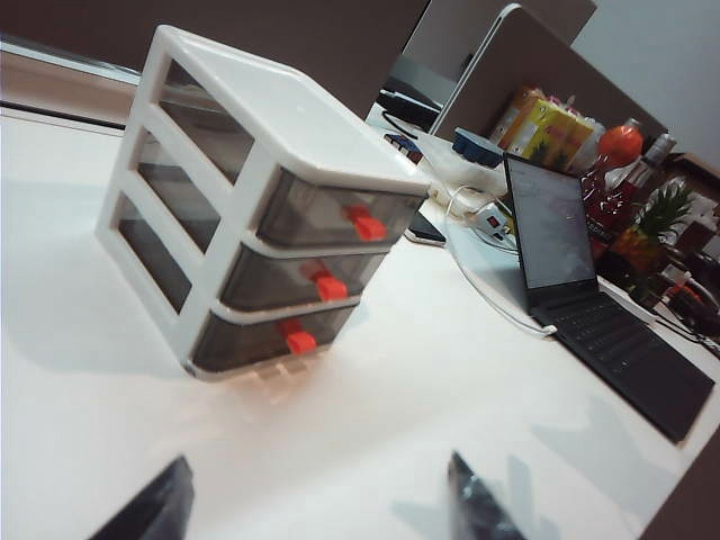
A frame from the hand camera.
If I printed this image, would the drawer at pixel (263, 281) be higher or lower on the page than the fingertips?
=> Higher
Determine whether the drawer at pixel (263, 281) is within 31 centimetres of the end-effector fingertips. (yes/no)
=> Yes
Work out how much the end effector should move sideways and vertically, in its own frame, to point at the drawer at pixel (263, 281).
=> Left: 5.3 centimetres, then down: 6.8 centimetres
